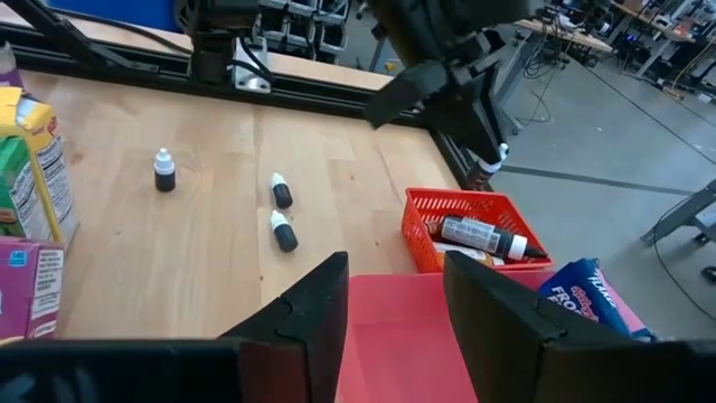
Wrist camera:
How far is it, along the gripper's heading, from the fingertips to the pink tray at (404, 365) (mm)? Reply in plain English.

The pink tray at (404, 365): 155 mm.

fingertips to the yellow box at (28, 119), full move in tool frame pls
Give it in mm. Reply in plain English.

223 mm left, 25 mm up and 137 mm forward in the hand's frame.

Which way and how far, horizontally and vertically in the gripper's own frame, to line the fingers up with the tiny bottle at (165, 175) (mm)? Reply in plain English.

To line the gripper up with the tiny bottle at (165, 175) in its own frame, it should move 207 mm left and 45 mm down.

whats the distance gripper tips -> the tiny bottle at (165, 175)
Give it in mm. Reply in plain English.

Around 331 mm to the tiny bottle at (165, 175).

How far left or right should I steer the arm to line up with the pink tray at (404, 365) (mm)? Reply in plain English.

Close to 29 mm right.

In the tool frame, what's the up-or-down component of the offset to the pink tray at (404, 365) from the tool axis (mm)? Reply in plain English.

193 mm down.

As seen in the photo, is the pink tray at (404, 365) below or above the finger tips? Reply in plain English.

The pink tray at (404, 365) appears below the finger tips in the photo.

